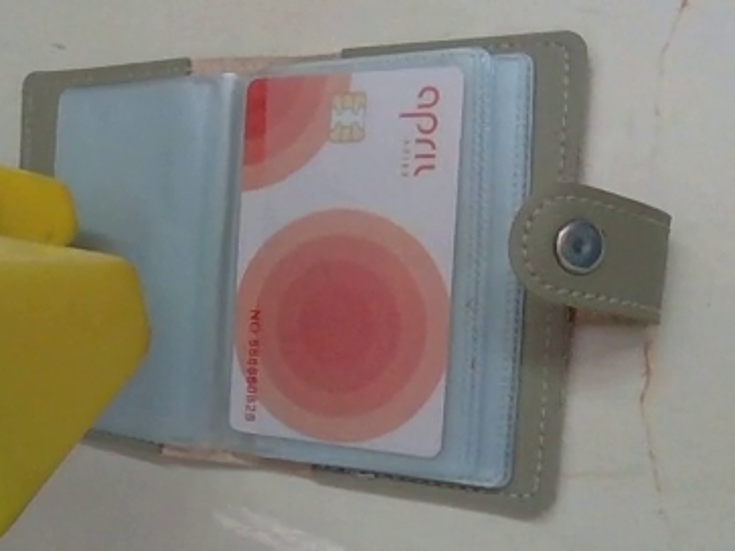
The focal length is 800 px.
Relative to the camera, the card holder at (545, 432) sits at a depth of 16.9 cm.
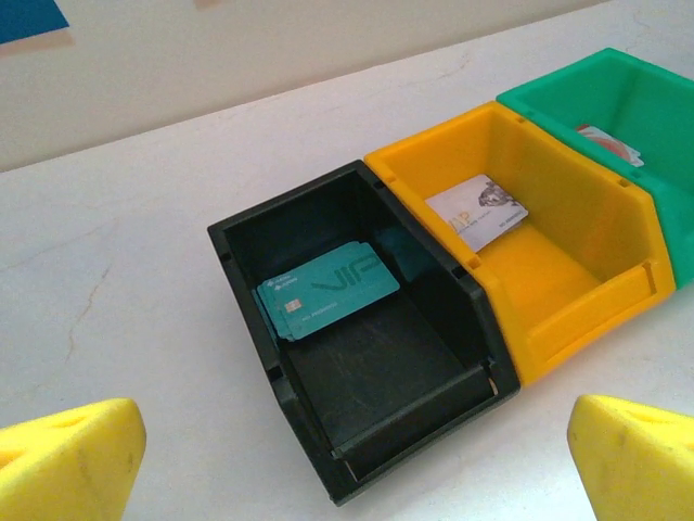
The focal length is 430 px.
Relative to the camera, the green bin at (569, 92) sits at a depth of 36.0 cm.
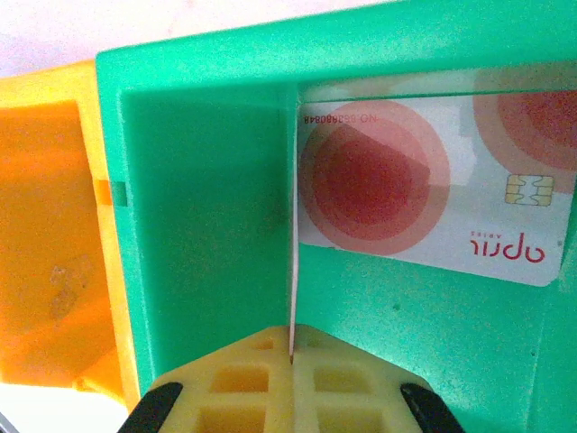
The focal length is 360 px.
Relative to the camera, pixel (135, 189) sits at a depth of 8.9 cm.
